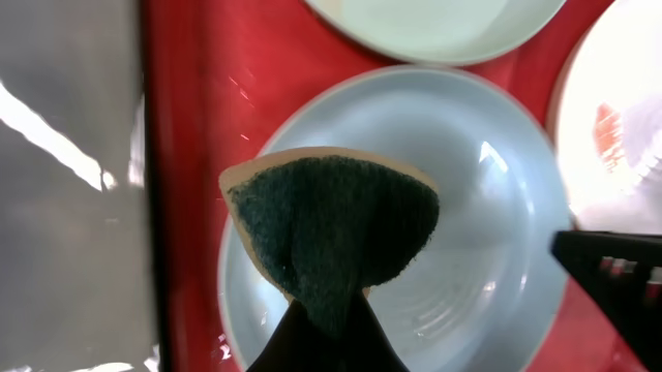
> For this image, determine the depth of the surface at 240,154. A rough figure will do.
Roughly 15 centimetres.
> So how far away from us is the surface at 570,355 in this picture? A rough figure will do.
Roughly 22 centimetres.
> closer to camera: the surface at 647,189 or the surface at 143,32?
The surface at 143,32.
> does the surface at 235,101 sit further than 30 centimetres away from the lens
Nope.
> depth from camera for the surface at 294,31
A rough figure will do.
Roughly 15 centimetres.
> How far off is the surface at 641,96 from whoever took this picture? A rough figure will do.
Roughly 21 centimetres.
